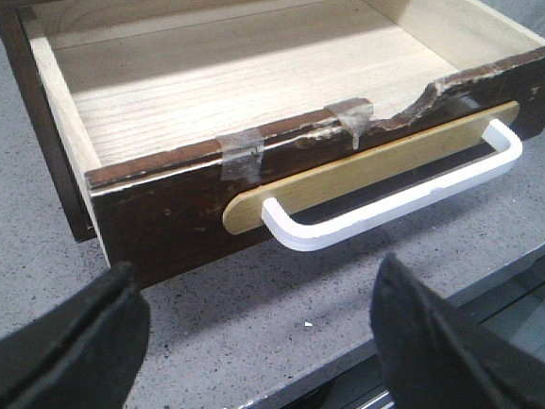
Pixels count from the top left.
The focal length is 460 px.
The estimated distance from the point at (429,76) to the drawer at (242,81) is 6.0 inches.
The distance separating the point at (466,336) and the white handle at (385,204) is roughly 6.3 inches.
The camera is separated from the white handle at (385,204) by 9.3 inches.
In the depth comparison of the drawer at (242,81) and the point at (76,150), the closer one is the point at (76,150).
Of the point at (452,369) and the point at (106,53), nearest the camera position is the point at (452,369).
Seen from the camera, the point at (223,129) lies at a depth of 12.5 inches.
